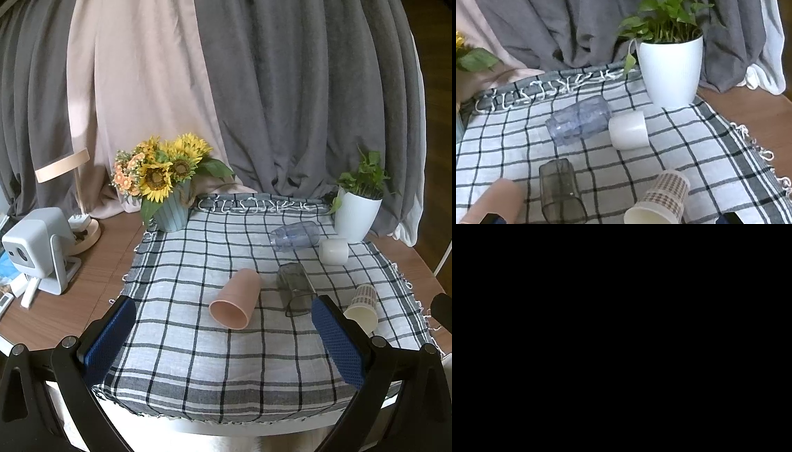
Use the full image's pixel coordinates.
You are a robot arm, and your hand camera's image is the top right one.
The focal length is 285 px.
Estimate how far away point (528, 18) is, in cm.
60.0
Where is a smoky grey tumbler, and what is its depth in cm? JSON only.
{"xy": [561, 193], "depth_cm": 44.0}
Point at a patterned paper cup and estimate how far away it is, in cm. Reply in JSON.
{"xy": [658, 207], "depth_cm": 33.3}
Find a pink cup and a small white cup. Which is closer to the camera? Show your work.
Pink cup: pixel (492, 206), depth ~ 38.5 cm
Small white cup: pixel (628, 131), depth ~ 48.7 cm
Comparison: 38.5 < 48.7
Closer to the camera: pink cup
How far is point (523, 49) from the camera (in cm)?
72.8
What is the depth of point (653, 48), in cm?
50.9
